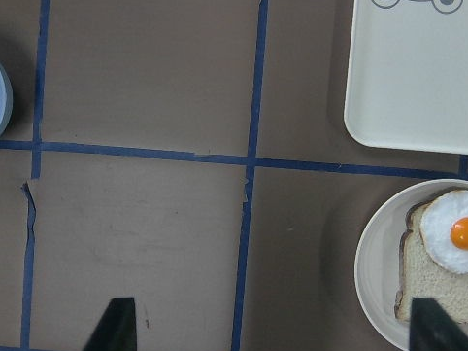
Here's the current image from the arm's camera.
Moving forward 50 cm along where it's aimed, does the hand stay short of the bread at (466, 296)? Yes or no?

No

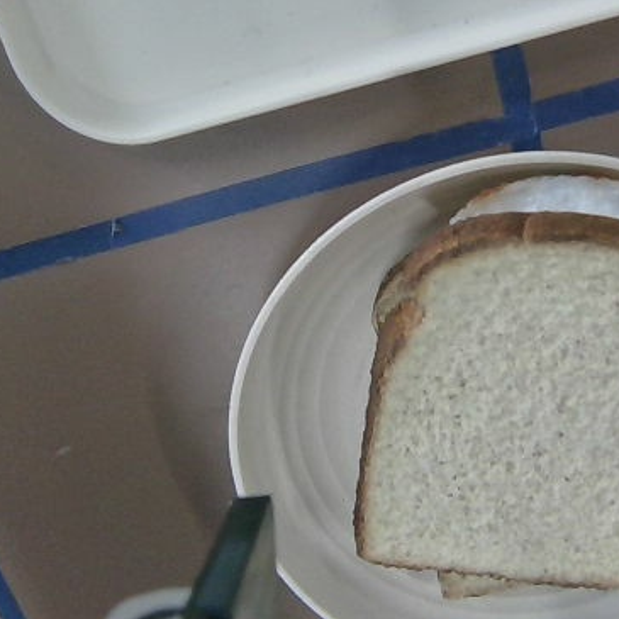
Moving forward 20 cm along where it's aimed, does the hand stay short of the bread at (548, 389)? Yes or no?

No

